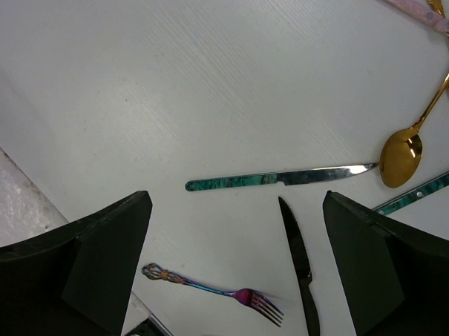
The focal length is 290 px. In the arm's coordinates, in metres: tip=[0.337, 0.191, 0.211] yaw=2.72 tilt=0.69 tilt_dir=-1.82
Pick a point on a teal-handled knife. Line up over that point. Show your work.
Teal-handled knife: at (332, 173)
Where the gripper would land: (262, 143)
Gap right in the image ≈ 0.082 m
Gap up in the image ≈ -0.033 m
Image right, in the arm's axes = (cos(yaw), sin(yaw)) = (cos(2.72), sin(2.72)) = (-0.912, 0.409)
Image up, in the arm's axes = (-sin(yaw), cos(yaw)) = (-0.409, -0.912)
Move = gap right × image right + gap up × image up = 0.082 × (-0.912, 0.409) + (-0.033) × (-0.409, -0.912) = (-0.061, 0.064) m
Target = tip + move = (0.337, 0.191) + (-0.061, 0.064) = (0.276, 0.255) m
Length of the move = √((-0.061)² + 0.064²) = 0.088 m
Lined up before the move (within 0.02 m)? 0.088 ≥ 0.02, so no
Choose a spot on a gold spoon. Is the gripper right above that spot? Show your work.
Gold spoon: at (401, 154)
Where the gripper would land: (262, 143)
Gap right in the image ≈ 0.149 m
Gap up in the image ≈ -0.007 m
Image right, in the arm's axes = (cos(yaw), sin(yaw)) = (cos(2.72), sin(2.72)) = (-0.912, 0.409)
Image up, in the arm's axes = (-sin(yaw), cos(yaw)) = (-0.409, -0.912)
Move = gap right × image right + gap up × image up = 0.149 × (-0.912, 0.409) + (-0.007) × (-0.409, -0.912) = (-0.133, 0.067) m
Target = tip + move = (0.337, 0.191) + (-0.133, 0.067) = (0.204, 0.258) m
Length of the move = √((-0.133)² + 0.067²) = 0.149 m
Lined up (within 0.02 m)? 0.149 ≥ 0.02, so no
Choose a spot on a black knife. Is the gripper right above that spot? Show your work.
Black knife: at (294, 235)
Where the gripper would land: (262, 143)
Gap right in the image ≈ 0.040 m
Gap up in the image ≈ -0.114 m
Image right, in the arm's axes = (cos(yaw), sin(yaw)) = (cos(2.72), sin(2.72)) = (-0.912, 0.409)
Image up, in the arm's axes = (-sin(yaw), cos(yaw)) = (-0.409, -0.912)
Move = gap right × image right + gap up × image up = 0.040 × (-0.912, 0.409) + (-0.114) × (-0.409, -0.912) = (0.010, 0.120) m
Target = tip + move = (0.337, 0.191) + (0.010, 0.120) = (0.347, 0.311) m
Length of the move = √(0.010² + 0.120²) = 0.120 m
Lined up (within 0.02 m)? 0.120 ≥ 0.02, so no
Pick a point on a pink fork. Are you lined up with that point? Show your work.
Pink fork: at (248, 297)
Where the gripper would land: (262, 143)
Gap right in the image ≈ -0.018 m
Gap up in the image ≈ -0.207 m
Image right, in the arm's axes = (cos(yaw), sin(yaw)) = (cos(2.72), sin(2.72)) = (-0.912, 0.409)
Image up, in the arm's axes = (-sin(yaw), cos(yaw)) = (-0.409, -0.912)
Move = gap right × image right + gap up × image up = -0.018 × (-0.912, 0.409) + (-0.207) × (-0.409, -0.912) = (0.101, 0.181) m
Target = tip + move = (0.337, 0.191) + (0.101, 0.181) = (0.438, 0.372) m
Length of the move = √(0.101² + 0.181²) = 0.207 m
Lined up (within 0.02 m)? 0.207 ≥ 0.02, so no
